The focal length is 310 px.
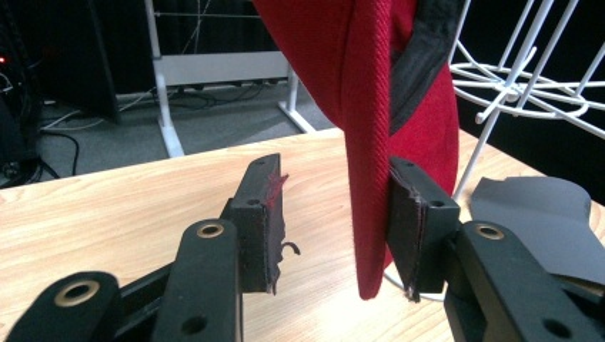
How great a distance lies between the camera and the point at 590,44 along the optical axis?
0.91m

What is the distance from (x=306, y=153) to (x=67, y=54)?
56.00 inches

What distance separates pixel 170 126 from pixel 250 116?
0.48 meters

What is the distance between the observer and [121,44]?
68.51 inches

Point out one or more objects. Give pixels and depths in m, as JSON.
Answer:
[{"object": "grey visor", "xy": [535, 220], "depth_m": 0.378}, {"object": "red brim", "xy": [371, 107], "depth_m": 0.084}]

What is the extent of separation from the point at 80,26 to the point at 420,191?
1575 mm

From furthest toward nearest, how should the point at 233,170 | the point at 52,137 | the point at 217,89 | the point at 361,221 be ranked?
the point at 217,89
the point at 52,137
the point at 233,170
the point at 361,221

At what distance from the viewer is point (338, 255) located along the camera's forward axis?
1.131 ft

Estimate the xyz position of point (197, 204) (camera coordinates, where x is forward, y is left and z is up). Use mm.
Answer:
(385, 131, -41)

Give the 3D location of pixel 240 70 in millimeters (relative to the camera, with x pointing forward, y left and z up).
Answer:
(1687, 339, 552)

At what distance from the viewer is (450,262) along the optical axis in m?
0.07

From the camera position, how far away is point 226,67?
5.392 ft

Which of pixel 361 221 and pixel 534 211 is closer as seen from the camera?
pixel 361 221

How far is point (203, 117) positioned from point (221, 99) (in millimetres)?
289

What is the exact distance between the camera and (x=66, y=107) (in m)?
1.72

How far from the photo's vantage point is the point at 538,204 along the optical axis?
1.267ft

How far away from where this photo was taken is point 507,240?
67 mm

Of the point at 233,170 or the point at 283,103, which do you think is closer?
the point at 233,170
